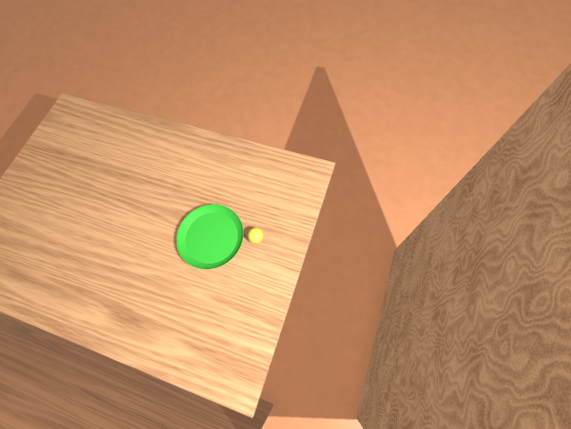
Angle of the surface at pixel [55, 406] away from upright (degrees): 0 deg
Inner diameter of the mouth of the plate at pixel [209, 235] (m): 0.196 m
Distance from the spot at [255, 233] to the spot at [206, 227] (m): 0.165 m
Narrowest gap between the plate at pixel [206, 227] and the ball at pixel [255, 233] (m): 0.012 m
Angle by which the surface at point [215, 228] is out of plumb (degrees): 90 deg
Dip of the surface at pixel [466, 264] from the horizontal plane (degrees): 90 deg
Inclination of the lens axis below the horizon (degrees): 68 deg
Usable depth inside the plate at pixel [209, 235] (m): 0.017 m
